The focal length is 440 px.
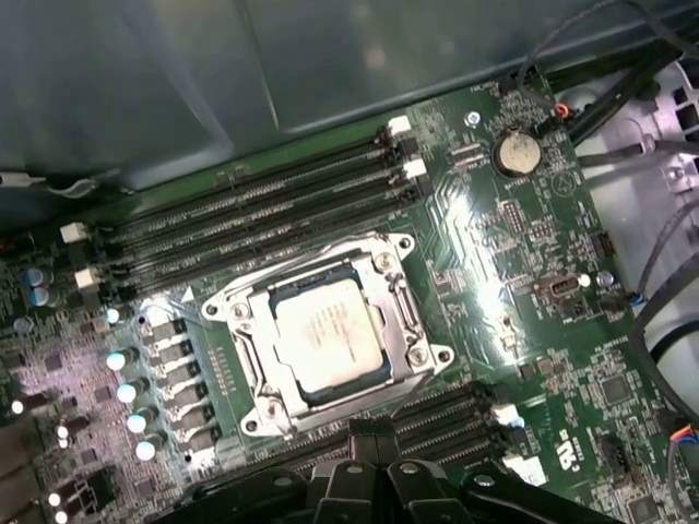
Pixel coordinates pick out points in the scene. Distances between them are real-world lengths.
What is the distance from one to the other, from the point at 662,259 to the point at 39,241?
12.08 inches

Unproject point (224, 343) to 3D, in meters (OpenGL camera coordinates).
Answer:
(-0.056, -0.035, -0.198)

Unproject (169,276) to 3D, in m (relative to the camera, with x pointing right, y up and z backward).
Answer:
(-0.081, -0.005, -0.197)

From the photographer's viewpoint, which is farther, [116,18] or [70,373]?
[70,373]

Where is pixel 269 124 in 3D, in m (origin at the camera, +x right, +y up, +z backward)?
(-0.033, 0.060, -0.183)

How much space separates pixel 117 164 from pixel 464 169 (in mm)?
154

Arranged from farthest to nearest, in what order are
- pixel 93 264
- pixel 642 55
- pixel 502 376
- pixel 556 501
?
1. pixel 642 55
2. pixel 502 376
3. pixel 93 264
4. pixel 556 501

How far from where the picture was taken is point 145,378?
0.640 feet

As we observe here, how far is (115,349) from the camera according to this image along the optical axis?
0.195 metres

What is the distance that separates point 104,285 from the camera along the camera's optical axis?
18.4cm

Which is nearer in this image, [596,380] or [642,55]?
[596,380]

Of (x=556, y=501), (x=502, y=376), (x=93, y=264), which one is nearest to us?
(x=556, y=501)

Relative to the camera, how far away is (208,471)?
0.637 feet

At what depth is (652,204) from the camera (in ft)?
0.746

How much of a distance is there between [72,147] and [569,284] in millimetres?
208

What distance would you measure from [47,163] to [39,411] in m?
0.112

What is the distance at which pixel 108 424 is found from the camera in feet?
0.633

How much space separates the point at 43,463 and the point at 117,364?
0.189 feet

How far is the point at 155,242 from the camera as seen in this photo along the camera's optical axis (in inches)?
7.71

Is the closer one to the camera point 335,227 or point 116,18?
point 116,18

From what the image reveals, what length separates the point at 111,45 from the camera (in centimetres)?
10.6

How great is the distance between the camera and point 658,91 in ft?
0.744

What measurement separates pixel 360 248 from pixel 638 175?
15.7 centimetres
